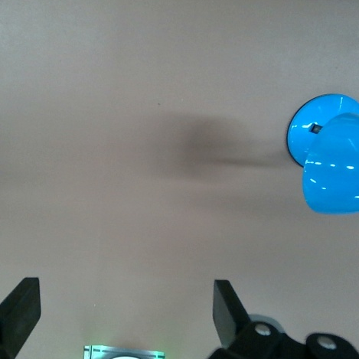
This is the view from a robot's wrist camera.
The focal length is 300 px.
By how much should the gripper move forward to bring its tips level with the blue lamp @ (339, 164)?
around 15.4 cm
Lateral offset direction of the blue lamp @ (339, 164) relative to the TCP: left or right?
right
